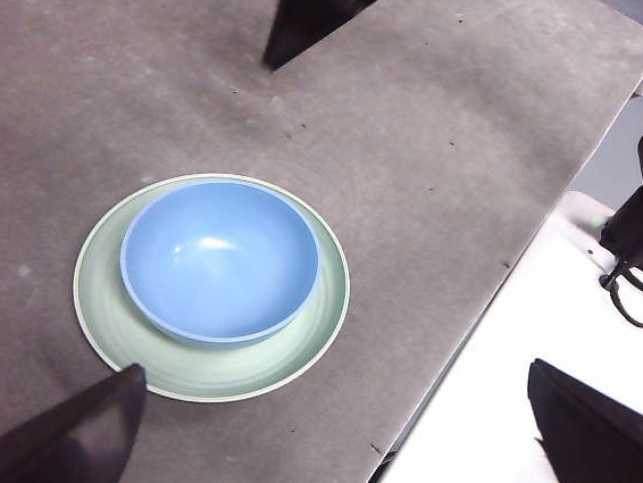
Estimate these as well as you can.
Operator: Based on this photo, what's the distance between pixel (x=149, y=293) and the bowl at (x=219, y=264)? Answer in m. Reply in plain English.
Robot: The distance is about 0.060 metres.
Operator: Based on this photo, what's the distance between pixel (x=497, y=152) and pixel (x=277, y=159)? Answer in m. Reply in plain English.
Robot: The distance is about 0.249 metres.
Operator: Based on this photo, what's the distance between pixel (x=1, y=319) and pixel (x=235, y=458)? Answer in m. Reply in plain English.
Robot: The distance is about 0.191 metres.
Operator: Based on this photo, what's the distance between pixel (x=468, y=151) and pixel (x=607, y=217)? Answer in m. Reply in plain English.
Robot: The distance is about 0.160 metres.
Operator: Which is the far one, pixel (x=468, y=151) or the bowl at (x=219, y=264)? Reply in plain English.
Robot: Pixel (x=468, y=151), I'd say.
